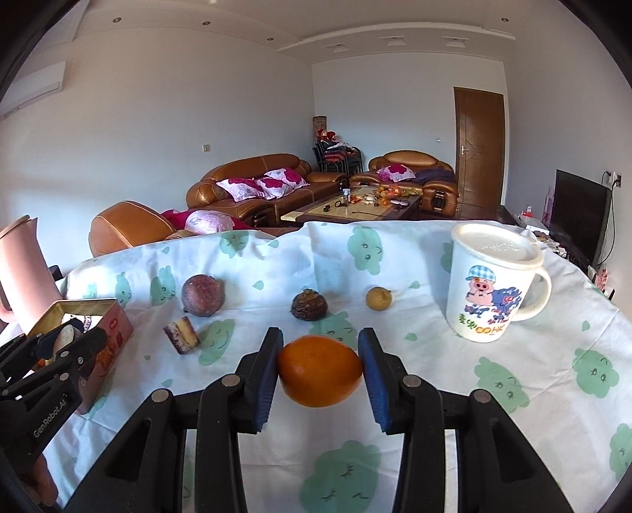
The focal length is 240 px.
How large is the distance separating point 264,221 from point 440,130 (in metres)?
3.312

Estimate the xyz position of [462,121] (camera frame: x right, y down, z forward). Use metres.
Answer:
(2.368, -2.497, 2.928)

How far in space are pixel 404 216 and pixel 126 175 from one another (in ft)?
8.353

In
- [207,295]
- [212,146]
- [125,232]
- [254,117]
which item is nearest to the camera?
[207,295]

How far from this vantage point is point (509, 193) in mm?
2917

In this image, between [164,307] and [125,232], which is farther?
[125,232]

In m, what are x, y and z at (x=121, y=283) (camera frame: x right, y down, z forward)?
(-0.314, 0.019, 0.291)

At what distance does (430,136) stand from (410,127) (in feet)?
1.255

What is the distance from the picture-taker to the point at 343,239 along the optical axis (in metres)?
0.302

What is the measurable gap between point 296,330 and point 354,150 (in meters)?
4.228

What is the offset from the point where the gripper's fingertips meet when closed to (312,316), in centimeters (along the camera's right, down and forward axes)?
(-0.8, 1.0, 11.8)

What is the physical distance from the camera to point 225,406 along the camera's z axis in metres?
0.061

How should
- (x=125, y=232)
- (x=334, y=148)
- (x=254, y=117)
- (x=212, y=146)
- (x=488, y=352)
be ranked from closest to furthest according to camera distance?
(x=488, y=352), (x=125, y=232), (x=212, y=146), (x=254, y=117), (x=334, y=148)

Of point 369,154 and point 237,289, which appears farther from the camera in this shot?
point 369,154

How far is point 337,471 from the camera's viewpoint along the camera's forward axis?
11.4cm

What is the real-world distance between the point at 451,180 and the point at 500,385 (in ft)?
11.659

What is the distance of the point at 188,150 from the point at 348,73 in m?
3.217

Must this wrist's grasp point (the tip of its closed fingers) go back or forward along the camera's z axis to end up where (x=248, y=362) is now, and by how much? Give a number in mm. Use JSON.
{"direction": "back", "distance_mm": 42}

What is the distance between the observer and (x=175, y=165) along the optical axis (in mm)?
2117

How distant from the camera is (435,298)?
26.5 cm

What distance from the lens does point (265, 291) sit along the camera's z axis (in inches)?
11.43

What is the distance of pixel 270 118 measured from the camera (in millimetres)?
3121

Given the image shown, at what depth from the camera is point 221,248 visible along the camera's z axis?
0.990 feet

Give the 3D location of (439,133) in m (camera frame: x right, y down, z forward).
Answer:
(2.001, -2.302, 3.212)

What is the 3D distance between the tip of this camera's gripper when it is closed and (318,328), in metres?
0.114

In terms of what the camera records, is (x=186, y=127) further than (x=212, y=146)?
No

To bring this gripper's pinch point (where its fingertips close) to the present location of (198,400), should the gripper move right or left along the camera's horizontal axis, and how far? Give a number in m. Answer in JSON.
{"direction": "left", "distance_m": 0.042}
